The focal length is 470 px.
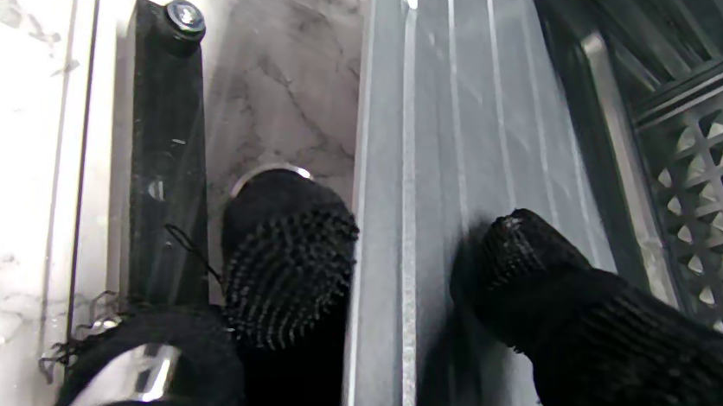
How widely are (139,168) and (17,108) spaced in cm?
4.0

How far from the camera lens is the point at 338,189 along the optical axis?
0.196 m

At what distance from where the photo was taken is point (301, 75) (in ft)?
0.688

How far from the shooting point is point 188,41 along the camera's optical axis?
0.143 metres

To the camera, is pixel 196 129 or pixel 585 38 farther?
pixel 585 38

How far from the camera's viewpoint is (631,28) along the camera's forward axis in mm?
247

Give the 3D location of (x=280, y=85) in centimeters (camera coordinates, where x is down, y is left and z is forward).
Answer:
(-4.7, 3.2, 20.0)

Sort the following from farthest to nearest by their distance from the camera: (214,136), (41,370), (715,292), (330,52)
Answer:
(715,292)
(330,52)
(214,136)
(41,370)

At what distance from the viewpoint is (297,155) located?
191mm

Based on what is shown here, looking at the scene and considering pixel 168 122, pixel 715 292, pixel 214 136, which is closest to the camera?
pixel 168 122

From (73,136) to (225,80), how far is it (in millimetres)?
57

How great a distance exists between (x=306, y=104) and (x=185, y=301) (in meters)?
0.111

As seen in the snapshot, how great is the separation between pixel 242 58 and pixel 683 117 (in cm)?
27.9

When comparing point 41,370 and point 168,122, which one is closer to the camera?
point 41,370

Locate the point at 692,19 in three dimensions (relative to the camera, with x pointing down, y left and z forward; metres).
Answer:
(-0.099, -0.178, 0.248)

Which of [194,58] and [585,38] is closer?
[194,58]

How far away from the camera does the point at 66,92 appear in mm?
147

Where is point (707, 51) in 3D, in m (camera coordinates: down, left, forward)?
(-0.090, -0.205, 0.272)

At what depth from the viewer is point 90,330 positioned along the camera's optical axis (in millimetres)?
123

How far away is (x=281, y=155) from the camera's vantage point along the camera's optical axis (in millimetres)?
186

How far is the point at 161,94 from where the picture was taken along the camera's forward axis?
13.8 cm

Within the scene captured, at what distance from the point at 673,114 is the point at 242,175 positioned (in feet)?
0.943
